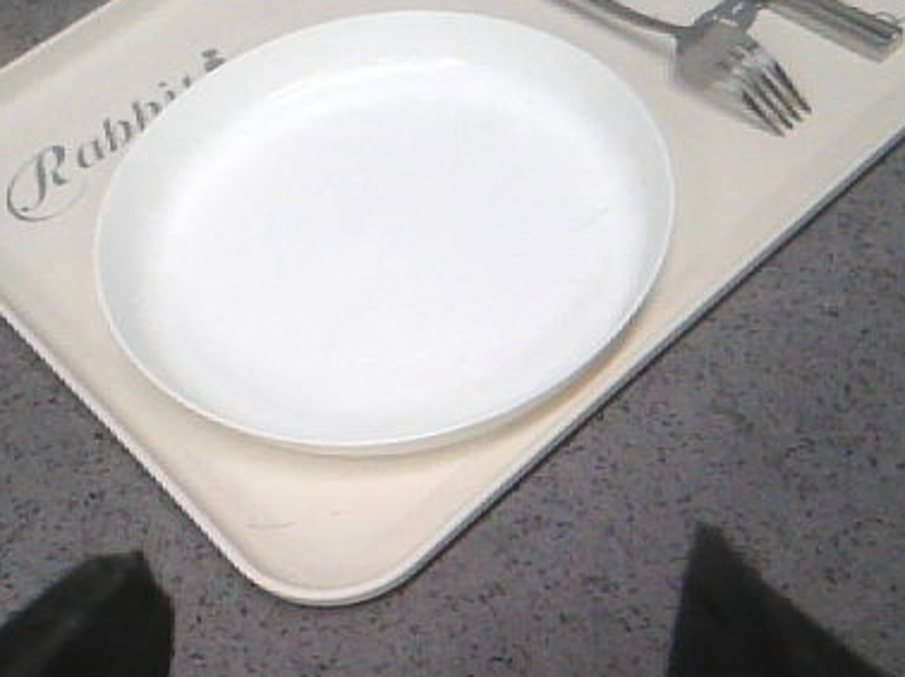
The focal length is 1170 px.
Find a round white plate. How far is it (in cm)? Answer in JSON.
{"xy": [398, 221], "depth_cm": 38.7}
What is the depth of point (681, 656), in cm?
11.4
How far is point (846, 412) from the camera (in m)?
0.33
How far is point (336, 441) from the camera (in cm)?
32.8
